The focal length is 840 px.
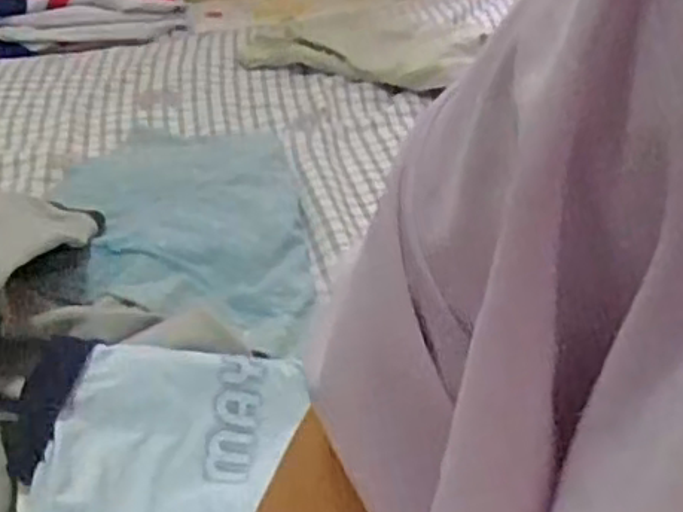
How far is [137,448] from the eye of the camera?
0.519 metres

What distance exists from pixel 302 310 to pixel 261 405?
16.0cm

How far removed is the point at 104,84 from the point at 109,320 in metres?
0.519

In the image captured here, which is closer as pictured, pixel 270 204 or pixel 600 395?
pixel 600 395

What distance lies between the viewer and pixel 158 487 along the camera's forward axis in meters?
0.508

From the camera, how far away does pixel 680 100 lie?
0.592 feet

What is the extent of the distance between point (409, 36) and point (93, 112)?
0.434 metres

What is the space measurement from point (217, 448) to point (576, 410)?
0.346 meters

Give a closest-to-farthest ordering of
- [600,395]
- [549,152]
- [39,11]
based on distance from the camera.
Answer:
[549,152] < [600,395] < [39,11]

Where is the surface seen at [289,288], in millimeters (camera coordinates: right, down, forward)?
(-45, 27, 722)

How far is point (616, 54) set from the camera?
0.184m

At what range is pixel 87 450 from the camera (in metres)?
0.506

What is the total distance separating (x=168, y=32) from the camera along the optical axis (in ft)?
3.938

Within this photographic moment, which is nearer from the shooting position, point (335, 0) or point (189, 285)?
point (189, 285)

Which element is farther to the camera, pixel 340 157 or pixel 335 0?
pixel 335 0

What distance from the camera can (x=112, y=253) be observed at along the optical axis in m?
0.737

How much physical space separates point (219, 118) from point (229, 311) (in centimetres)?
37.2

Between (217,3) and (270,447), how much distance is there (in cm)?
95.4

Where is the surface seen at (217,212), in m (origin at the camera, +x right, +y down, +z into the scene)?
(-0.112, -0.040, 0.761)

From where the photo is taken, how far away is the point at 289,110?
101.5cm

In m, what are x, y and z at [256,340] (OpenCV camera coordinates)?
(-0.068, 0.066, 0.675)

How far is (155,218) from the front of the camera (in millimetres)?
748

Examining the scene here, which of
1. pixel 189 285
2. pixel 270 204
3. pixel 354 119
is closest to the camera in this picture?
pixel 189 285
